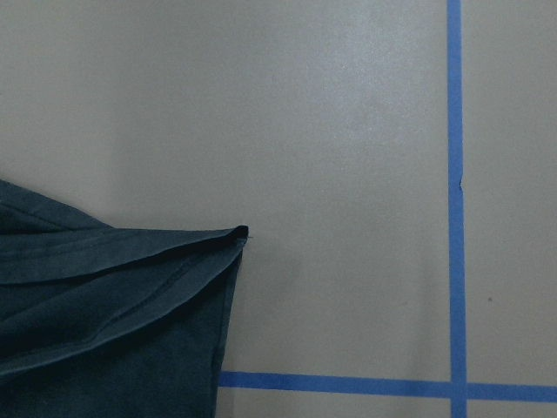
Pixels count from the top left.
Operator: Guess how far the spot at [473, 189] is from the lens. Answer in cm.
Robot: Approximately 27.1 centimeters.
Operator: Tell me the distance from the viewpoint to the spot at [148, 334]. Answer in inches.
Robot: Approximately 10.0 inches.
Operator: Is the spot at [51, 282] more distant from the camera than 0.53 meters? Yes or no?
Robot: No.
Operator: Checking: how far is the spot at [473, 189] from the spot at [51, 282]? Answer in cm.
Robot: Approximately 28.7 centimeters.
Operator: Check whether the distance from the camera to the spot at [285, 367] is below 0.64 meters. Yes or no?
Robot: Yes.
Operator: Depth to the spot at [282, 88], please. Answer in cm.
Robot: Approximately 28.5 centimeters.
